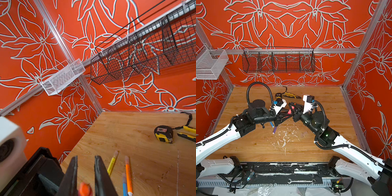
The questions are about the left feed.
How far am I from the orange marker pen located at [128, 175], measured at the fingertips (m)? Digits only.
0.425

